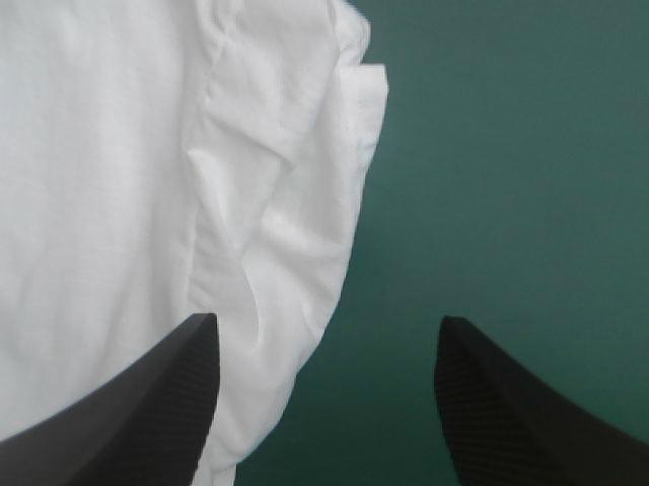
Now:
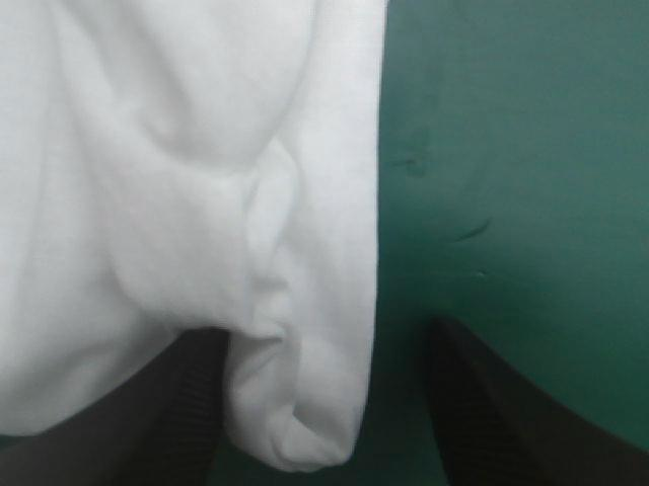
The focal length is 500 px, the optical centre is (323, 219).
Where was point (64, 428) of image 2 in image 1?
on the gripper
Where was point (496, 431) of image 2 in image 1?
on the gripper
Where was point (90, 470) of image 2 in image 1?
on the gripper
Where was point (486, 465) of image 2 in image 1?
on the gripper
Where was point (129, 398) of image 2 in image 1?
on the gripper
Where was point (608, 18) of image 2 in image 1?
[352, 328]
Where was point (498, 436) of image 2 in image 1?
on the gripper
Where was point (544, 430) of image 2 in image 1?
on the gripper
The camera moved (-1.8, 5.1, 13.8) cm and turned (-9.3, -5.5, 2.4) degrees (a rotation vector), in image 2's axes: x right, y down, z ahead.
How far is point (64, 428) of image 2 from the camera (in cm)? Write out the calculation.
In image 1: it moves with the camera, so can't triangulate
Depth by eye ≈ 7.2 cm
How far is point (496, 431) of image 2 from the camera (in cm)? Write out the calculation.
In image 1: it moves with the camera, so can't triangulate
Depth by eye ≈ 8.0 cm
